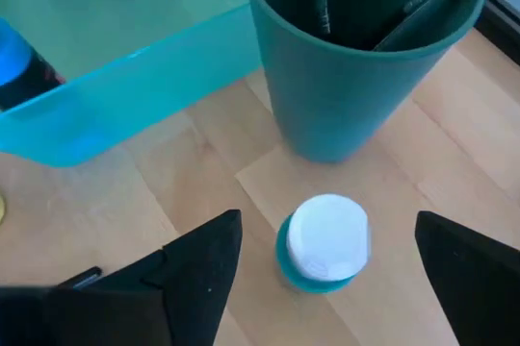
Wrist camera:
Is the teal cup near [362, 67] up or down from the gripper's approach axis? up
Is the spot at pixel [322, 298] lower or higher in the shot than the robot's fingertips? Lower
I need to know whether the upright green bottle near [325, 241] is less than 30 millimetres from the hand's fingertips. Yep
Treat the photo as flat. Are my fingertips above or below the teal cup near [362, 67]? Below
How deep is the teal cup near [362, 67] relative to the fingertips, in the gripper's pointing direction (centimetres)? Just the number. 0.9
